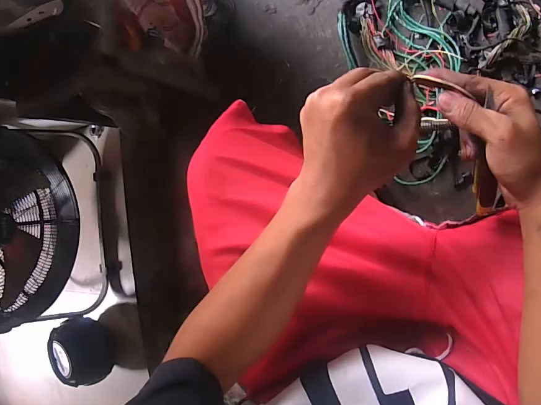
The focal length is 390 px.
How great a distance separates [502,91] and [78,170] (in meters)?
1.19

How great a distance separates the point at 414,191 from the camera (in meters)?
0.82

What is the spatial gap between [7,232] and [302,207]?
0.88m

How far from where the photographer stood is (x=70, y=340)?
957mm

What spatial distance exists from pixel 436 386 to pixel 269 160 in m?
0.29

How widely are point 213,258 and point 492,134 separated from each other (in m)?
0.32

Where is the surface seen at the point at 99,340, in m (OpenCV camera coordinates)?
(-0.486, 0.397, 0.973)

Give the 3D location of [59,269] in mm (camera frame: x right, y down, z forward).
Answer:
(-646, 200, 1041)

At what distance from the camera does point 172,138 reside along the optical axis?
1.01m

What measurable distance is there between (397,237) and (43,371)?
1.68 meters

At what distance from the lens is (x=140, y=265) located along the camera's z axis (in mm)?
1069

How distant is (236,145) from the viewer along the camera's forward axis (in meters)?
0.45

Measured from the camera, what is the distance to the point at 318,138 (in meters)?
0.28

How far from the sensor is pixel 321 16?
35.15 inches

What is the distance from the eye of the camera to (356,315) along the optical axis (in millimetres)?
362

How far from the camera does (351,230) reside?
40.7 cm

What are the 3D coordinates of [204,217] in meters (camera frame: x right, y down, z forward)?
(-0.075, 0.017, 0.435)
